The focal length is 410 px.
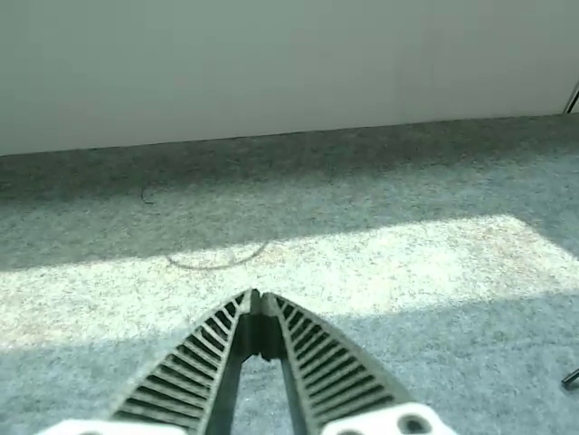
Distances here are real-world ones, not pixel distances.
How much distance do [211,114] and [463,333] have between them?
1.070ft

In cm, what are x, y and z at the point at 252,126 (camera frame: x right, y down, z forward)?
(-5.2, -10.2, 45.5)

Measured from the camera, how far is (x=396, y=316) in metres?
0.265

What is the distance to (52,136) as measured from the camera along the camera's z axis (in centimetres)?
42.9

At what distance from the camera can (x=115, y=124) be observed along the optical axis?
0.431 m

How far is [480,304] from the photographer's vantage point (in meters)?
0.273

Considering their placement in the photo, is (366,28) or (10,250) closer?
(10,250)

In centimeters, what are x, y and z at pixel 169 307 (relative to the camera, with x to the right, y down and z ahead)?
(-8.6, 5.9, 27.2)

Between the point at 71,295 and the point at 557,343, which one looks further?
the point at 71,295

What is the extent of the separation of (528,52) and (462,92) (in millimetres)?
79

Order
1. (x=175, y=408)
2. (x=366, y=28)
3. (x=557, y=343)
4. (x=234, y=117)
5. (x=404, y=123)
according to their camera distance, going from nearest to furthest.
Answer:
(x=175, y=408), (x=557, y=343), (x=366, y=28), (x=234, y=117), (x=404, y=123)

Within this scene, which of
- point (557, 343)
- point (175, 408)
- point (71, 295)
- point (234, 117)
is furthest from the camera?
point (234, 117)

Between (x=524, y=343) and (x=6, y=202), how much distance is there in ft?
1.395

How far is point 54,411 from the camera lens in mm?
217

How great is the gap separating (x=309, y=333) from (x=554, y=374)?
20.5 centimetres

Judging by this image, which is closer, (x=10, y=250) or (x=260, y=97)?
(x=10, y=250)

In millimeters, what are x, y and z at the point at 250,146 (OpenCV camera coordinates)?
(-54, -78, 444)

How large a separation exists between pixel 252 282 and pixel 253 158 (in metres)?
0.174

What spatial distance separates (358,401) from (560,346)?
227 millimetres

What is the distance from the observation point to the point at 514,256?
309 mm

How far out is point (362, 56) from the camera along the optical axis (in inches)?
16.77

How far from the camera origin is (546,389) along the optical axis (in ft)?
0.745

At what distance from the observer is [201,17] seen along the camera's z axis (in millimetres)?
379
